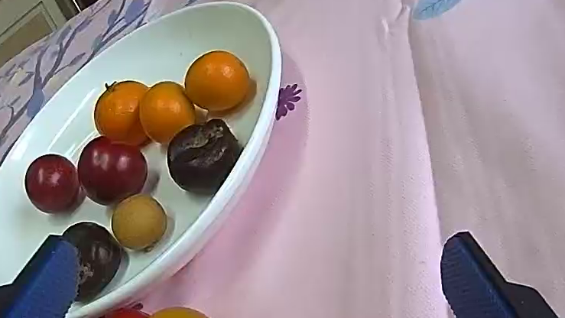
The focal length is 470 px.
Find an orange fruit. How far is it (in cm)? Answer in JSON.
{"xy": [218, 79], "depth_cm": 26.8}
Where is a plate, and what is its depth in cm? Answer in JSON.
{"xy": [163, 47], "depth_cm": 37.5}
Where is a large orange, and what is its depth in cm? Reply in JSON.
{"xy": [115, 113], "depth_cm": 29.5}
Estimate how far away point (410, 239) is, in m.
0.177
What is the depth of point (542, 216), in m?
0.147
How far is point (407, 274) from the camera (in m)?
0.167
